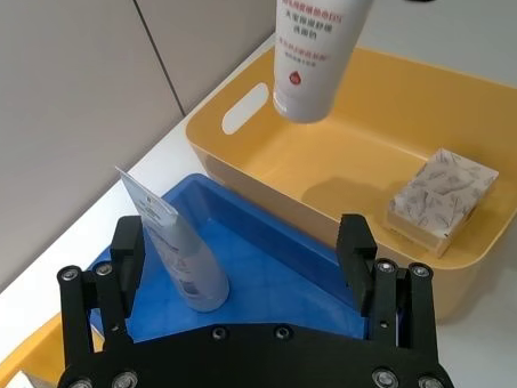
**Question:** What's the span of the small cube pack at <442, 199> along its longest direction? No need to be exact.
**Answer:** 10 cm

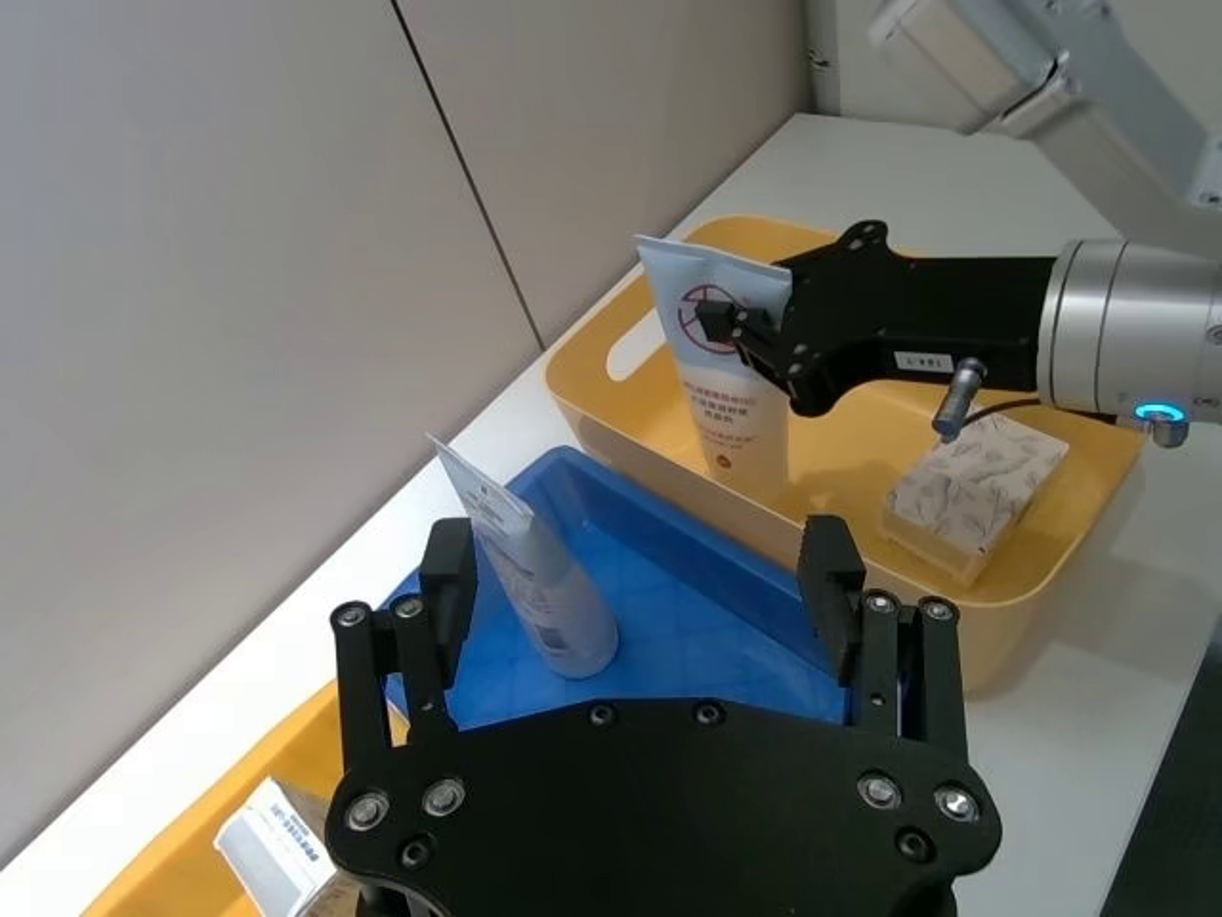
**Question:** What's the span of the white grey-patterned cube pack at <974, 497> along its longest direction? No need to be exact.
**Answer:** 10 cm

